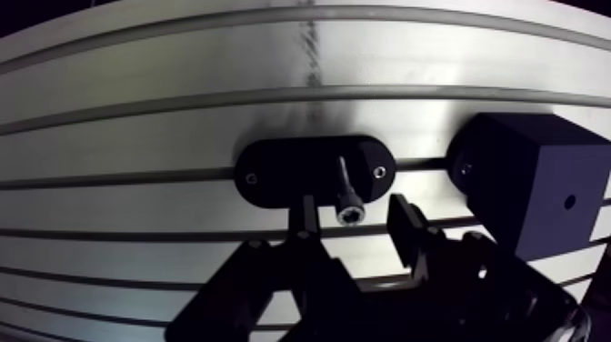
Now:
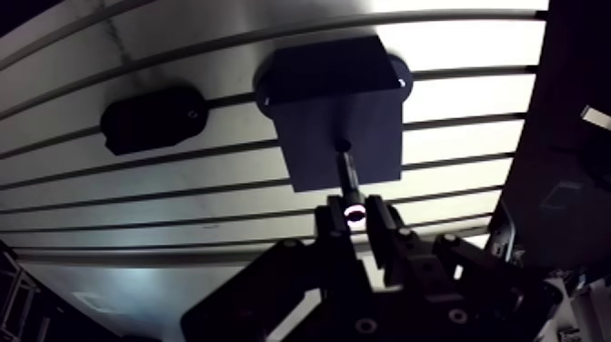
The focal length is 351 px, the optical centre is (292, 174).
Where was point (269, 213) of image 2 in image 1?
hidden
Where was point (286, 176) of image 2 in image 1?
hidden
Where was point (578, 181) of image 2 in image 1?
hidden
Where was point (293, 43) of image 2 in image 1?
[492, 110]
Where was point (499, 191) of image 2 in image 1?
[586, 282]
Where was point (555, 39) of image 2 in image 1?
hidden
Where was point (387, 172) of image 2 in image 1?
[581, 235]
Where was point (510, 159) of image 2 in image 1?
[602, 247]
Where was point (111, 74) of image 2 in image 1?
[274, 98]
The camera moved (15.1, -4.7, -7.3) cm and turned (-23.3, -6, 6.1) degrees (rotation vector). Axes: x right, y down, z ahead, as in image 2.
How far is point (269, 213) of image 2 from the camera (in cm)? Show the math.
In image 1: hidden, so can't triangulate
Depth by eye ≈ 38.2 cm
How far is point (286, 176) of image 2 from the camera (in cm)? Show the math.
In image 1: hidden, so can't triangulate
Depth by eye ≈ 33.2 cm
